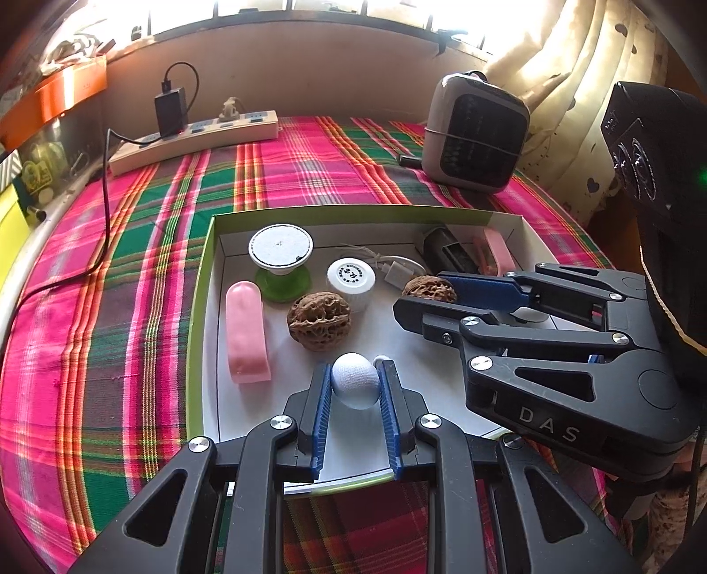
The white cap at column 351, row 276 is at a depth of 5.8 inches.
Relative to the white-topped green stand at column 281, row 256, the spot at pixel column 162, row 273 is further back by 1.0 inches.
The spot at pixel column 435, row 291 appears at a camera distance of 5.4 inches.
